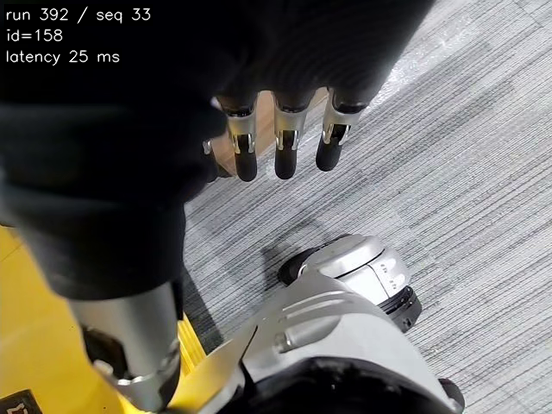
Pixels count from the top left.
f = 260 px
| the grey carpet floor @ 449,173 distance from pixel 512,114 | 0.166 meters |
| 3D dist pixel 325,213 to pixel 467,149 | 0.306 meters |
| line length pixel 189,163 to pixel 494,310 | 0.647 meters |
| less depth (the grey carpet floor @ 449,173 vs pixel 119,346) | pixel 119,346 |
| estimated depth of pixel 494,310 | 0.485 meters |
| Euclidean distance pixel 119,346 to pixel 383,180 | 0.556 meters |
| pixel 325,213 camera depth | 0.548 meters |
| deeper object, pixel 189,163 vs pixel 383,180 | pixel 383,180 |
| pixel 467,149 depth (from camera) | 0.513 meters |
